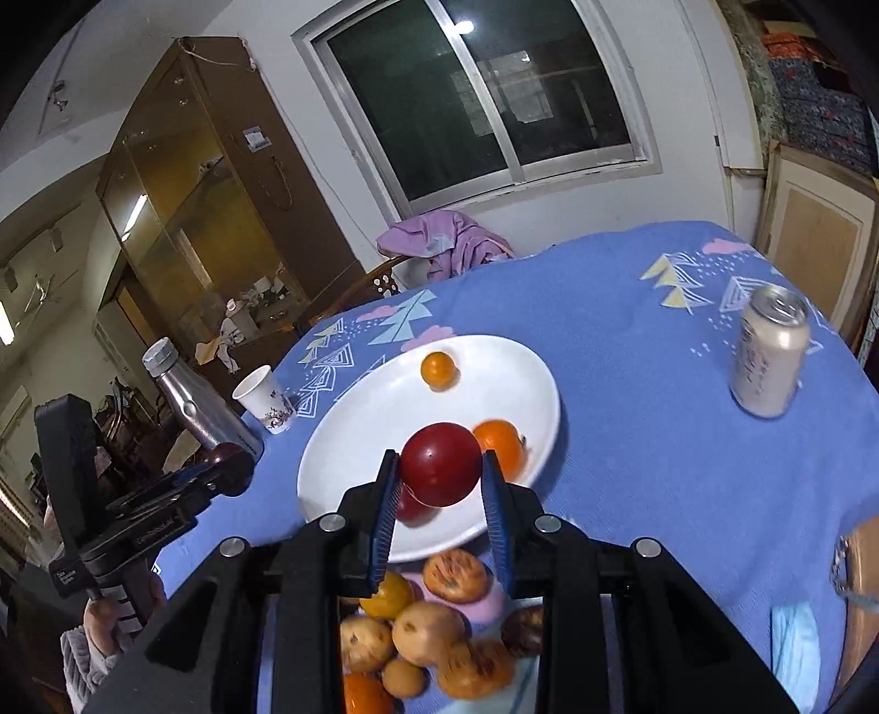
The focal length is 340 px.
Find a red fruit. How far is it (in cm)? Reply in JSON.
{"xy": [440, 464], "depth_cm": 11.3}
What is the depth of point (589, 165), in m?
1.085
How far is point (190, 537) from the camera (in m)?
0.337
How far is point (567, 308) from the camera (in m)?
0.395
